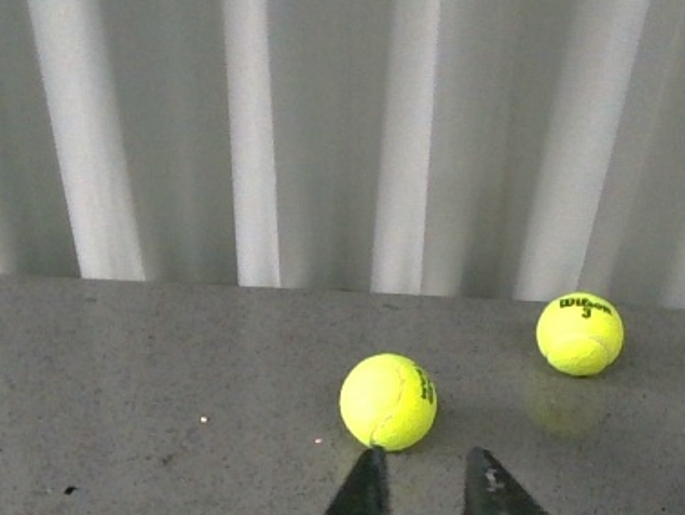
depth reading for the spot at (665,454): 51.3 centimetres
more remote of the spot at (176,136) and the spot at (86,392): the spot at (176,136)
the spot at (44,75) observed depth: 62.2 centimetres
more remote of the spot at (482,510) and the spot at (680,118): the spot at (680,118)
the spot at (482,510) to the spot at (44,75) dist: 63.0 centimetres
camera range to the spot at (142,106): 64.2 centimetres
